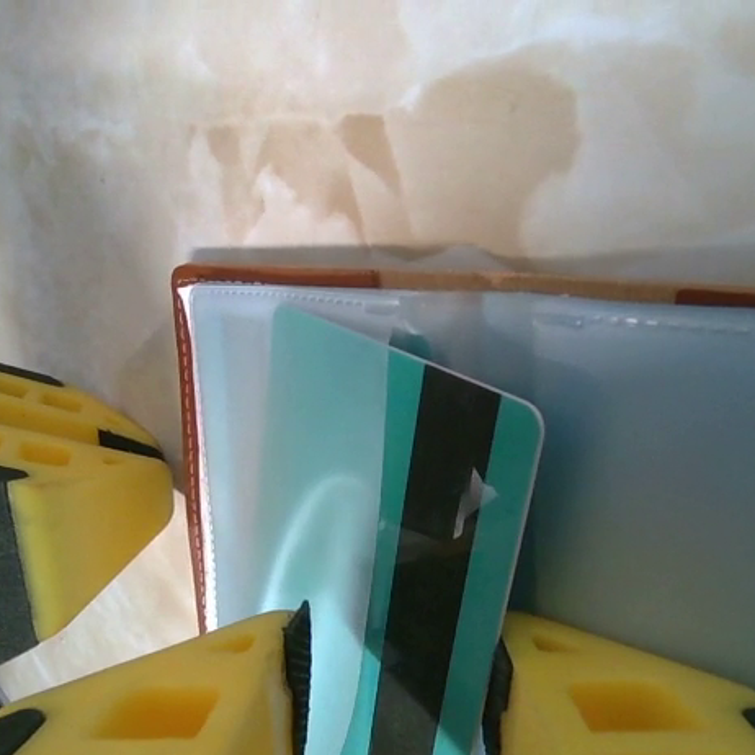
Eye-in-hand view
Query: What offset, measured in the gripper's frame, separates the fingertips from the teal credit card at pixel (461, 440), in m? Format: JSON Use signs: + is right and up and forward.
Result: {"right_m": 0.008, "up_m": 0.033, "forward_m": 0.000}
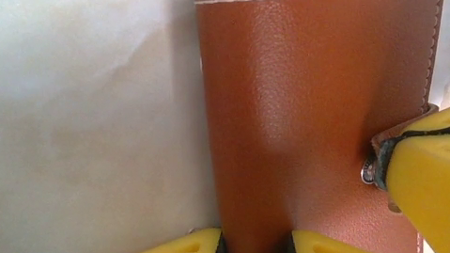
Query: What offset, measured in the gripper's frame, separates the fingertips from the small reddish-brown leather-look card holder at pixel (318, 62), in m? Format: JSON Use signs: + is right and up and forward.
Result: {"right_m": 0.013, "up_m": 0.046, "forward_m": 0.008}
